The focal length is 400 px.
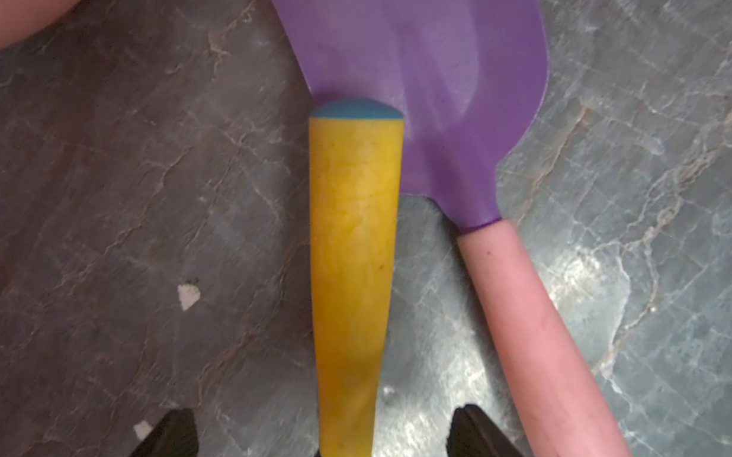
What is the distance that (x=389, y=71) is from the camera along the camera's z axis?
123 millimetres

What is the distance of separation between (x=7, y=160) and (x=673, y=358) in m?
0.237

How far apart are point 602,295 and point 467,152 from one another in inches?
2.47

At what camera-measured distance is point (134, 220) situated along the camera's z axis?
13.4cm

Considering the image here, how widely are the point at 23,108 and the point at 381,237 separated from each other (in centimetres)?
13.7

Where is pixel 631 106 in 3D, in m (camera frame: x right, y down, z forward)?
(0.085, -0.038, 0.138)

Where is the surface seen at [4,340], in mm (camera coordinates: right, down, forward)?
(-133, 38, 136)

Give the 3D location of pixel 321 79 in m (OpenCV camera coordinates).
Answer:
(-0.014, -0.042, 0.117)

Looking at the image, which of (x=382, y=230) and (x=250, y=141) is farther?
(x=250, y=141)

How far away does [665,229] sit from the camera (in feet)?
0.463

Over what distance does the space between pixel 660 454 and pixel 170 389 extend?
165 mm

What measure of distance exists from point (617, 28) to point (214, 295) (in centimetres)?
15.8

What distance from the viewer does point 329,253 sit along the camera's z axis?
108mm

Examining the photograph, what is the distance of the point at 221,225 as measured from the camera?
13.5cm

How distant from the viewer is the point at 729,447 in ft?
0.481

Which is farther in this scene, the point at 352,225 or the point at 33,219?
the point at 33,219

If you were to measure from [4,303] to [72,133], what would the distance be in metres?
0.064

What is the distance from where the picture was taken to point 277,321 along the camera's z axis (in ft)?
0.454

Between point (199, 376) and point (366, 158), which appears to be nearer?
point (366, 158)

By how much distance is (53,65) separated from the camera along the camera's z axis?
0.129 meters

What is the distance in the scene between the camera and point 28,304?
5.32 inches
